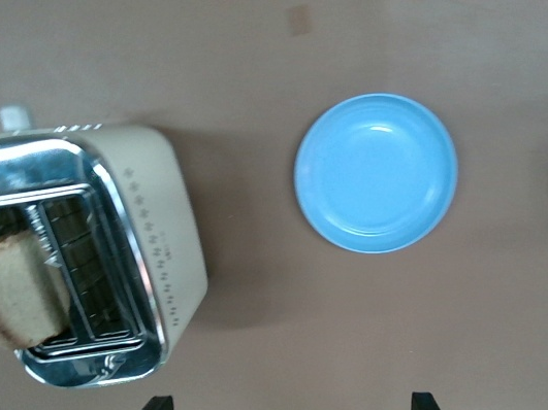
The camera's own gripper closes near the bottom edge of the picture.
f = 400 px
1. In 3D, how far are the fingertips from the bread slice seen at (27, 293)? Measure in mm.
~315 millimeters
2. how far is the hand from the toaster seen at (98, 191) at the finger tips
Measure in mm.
~272 millimeters
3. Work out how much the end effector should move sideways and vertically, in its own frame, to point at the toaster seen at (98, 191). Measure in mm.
left: 178 millimeters / up: 98 millimeters
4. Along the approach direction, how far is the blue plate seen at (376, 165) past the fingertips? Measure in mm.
~355 millimeters
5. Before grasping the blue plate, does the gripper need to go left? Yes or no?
no
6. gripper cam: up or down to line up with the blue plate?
up
